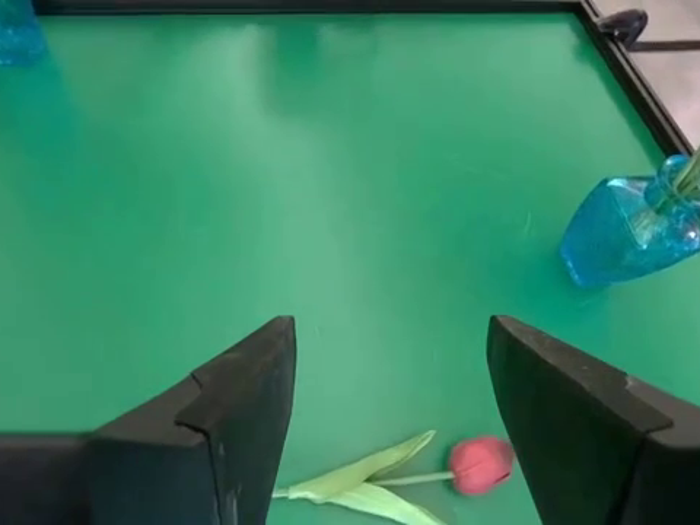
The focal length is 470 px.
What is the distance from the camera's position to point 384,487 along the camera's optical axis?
32.5 cm

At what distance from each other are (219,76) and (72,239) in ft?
0.719

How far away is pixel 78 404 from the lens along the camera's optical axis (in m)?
0.318

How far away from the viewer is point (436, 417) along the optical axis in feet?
1.162

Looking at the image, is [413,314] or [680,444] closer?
[680,444]

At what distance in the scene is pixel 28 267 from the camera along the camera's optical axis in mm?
356

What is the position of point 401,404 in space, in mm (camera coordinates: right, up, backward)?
(38, -106, -354)

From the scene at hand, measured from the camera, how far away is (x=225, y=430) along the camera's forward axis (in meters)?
0.064

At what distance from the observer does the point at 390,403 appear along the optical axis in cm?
35.3

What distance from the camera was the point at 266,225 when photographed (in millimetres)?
406

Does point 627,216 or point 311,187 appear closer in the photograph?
point 627,216

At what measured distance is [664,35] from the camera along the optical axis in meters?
2.238

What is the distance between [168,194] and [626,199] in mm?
366

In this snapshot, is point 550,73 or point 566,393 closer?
point 566,393

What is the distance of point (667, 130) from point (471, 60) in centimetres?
23.3

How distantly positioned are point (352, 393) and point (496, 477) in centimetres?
11.3

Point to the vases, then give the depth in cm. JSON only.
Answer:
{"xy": [3, 29], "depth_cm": 41.4}

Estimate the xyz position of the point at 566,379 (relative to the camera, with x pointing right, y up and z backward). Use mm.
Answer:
(34, -18, -74)
